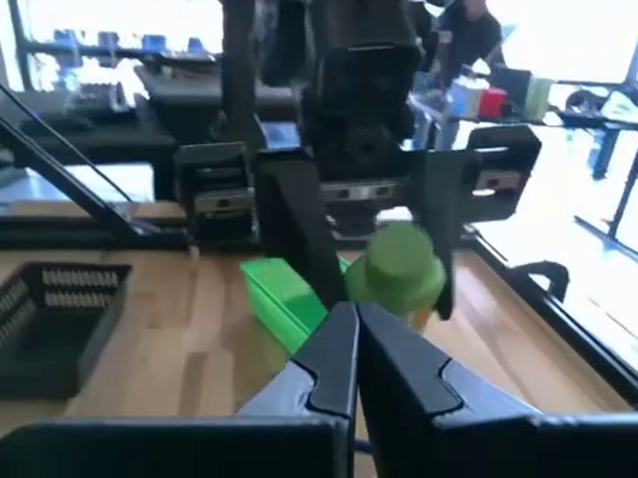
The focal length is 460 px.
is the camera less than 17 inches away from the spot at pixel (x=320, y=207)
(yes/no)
Yes
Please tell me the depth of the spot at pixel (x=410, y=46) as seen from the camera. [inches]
About 7.8 inches
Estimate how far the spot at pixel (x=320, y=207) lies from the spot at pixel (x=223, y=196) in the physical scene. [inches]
About 2.2 inches
